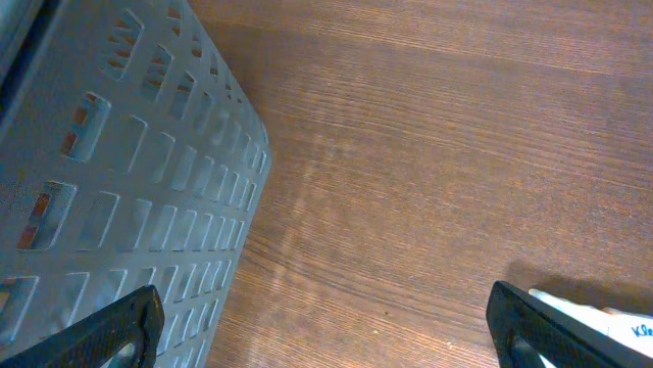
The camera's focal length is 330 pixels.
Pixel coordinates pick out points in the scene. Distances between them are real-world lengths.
| the spot at pixel (587, 274) to the spot at pixel (115, 165) dist | 357 mm |
| the spot at pixel (242, 199)–the spot at pixel (189, 227) distance | 92 mm |
| the spot at pixel (242, 199) vs the spot at pixel (115, 165) closest | the spot at pixel (115, 165) |
| sensor-to-spot at pixel (587, 274) distance | 283 mm |
| distance camera to the spot at pixel (329, 218) | 343 mm |
| the spot at pixel (168, 209) range from camera | 192 mm |
